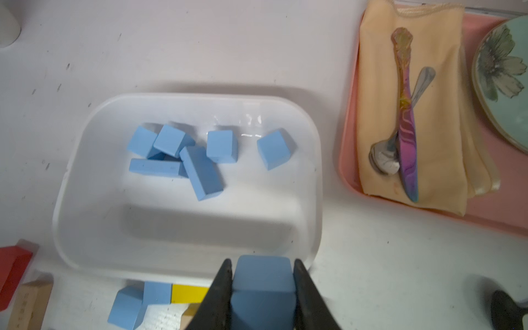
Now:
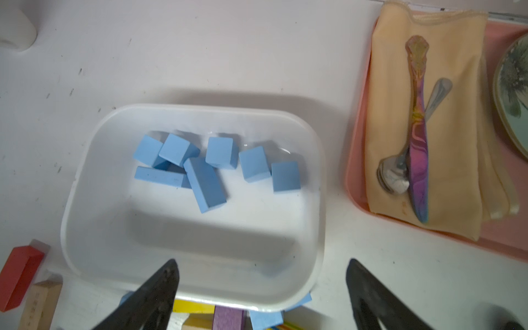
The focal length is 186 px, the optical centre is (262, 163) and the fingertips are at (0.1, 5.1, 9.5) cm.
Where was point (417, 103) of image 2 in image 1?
[403, 90]
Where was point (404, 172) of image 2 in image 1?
[395, 154]
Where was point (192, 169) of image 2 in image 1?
[189, 157]
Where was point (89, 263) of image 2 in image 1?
[82, 254]
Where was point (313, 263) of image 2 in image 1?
[311, 245]
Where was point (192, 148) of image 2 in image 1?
[188, 138]
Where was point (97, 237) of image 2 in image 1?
[90, 229]
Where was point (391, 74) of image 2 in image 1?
[379, 64]
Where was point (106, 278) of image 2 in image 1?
[101, 267]
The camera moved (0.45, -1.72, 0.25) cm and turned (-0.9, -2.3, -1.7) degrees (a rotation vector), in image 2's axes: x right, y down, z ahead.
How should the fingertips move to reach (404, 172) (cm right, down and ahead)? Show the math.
Match in image 1: (395, 154)
Lens distortion: small, but non-square pixels can throw off triangulation
Estimated depth ≈ 21.0 cm
Right of the camera ≈ 16.2 cm
Down from the camera ≈ 0.9 cm
From the fingertips = (right, down, depth) - fingertips = (16.2, 0.9, 21.0) - (0.1, 5.1, 9.5) = (16.1, -4.2, 11.5) cm
If I closed now, would that point be between the fingertips? no
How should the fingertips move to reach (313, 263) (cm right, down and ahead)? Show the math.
Match in image 1: (311, 245)
Lens distortion: small, but non-square pixels can throw off triangulation
Estimated depth ≈ 15.6 cm
Right of the camera ≈ 4.3 cm
Down from the camera ≈ 7.8 cm
From the fingertips = (right, down, depth) - fingertips = (4.3, 7.8, 15.6) - (0.1, 5.1, 9.5) = (4.2, 2.7, 6.1) cm
If I closed now, would that point be between the fingertips? no
